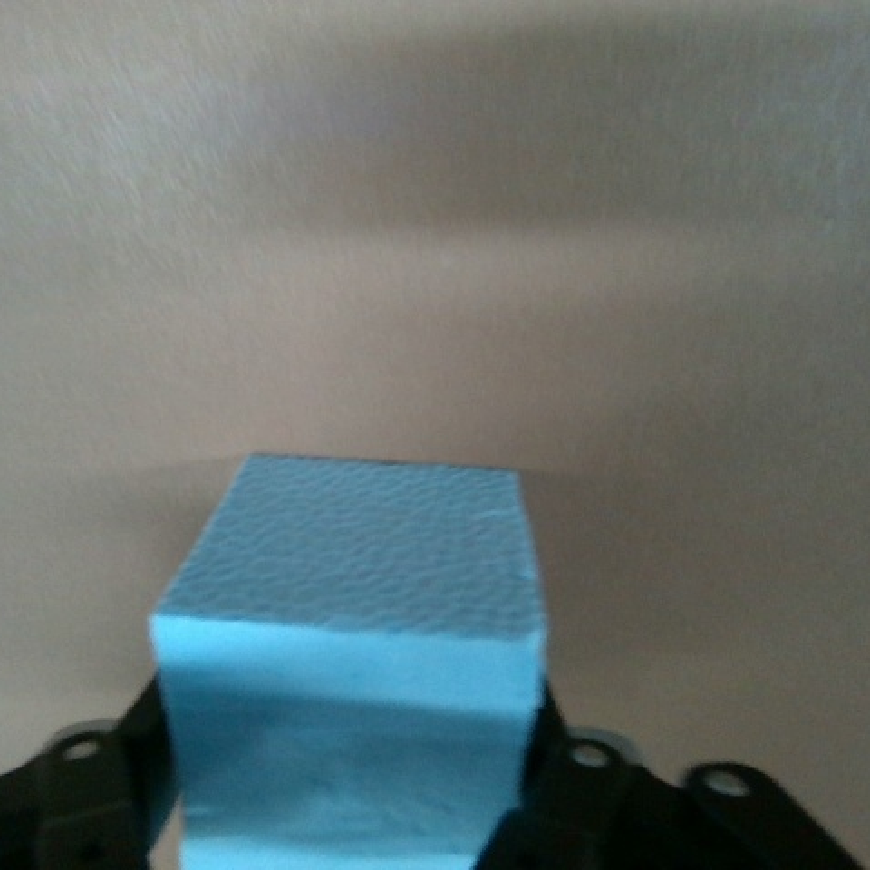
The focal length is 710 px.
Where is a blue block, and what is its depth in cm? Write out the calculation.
Position in the image: (350, 624)
Edge pixels: (158, 662), (542, 662)
Span in the image = 542 - 158 = 384 px
Actual span ~ 6.2 cm
Distance = focal length * actual span / span in the image = 710 * 6.2 / 384 = 11.5 cm
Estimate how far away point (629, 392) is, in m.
0.144
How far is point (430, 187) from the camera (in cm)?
13.0
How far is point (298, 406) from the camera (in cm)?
14.9
